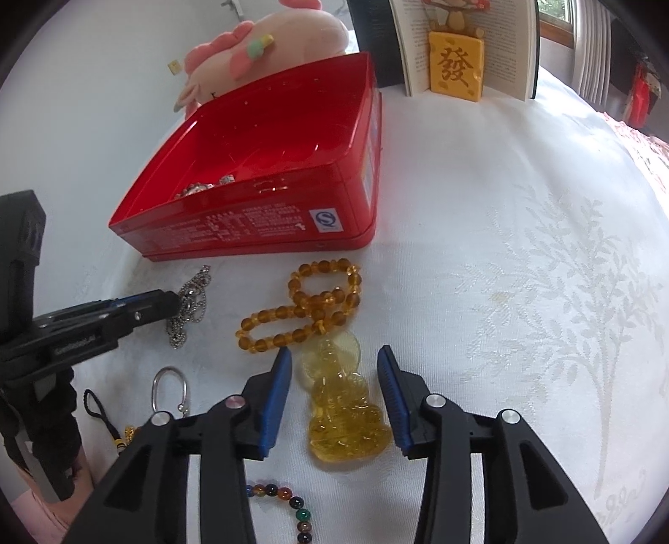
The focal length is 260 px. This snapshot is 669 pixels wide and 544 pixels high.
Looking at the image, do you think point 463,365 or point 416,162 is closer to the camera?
point 463,365

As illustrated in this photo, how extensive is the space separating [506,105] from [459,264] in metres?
0.26

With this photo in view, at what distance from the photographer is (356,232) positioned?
15.1 cm

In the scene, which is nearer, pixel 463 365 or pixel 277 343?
pixel 463 365

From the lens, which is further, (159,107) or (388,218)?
(159,107)

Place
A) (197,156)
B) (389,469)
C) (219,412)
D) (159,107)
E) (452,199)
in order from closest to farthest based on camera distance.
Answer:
(219,412), (389,469), (452,199), (197,156), (159,107)

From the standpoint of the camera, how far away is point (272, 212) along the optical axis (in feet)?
0.47

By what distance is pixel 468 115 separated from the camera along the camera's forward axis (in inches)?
8.43

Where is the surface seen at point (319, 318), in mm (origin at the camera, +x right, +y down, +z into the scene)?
(-8, 26, 144)

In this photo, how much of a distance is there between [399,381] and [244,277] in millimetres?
136

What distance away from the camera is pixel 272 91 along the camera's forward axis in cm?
27.1

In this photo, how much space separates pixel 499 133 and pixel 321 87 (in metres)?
0.21

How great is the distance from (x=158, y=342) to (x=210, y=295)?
0.07 m

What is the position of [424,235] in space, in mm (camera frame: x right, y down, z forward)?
(56, -23, 155)

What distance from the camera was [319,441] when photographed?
0.11 metres

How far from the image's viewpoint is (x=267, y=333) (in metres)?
0.15

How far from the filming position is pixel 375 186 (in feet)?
0.56

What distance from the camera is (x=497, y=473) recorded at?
45 millimetres

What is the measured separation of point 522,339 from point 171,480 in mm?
158

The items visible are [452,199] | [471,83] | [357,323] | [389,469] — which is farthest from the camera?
[471,83]

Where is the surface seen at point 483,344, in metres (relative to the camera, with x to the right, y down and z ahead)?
(0.076, 0.036, 0.113)

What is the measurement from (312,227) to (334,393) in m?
0.09

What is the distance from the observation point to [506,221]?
0.14m
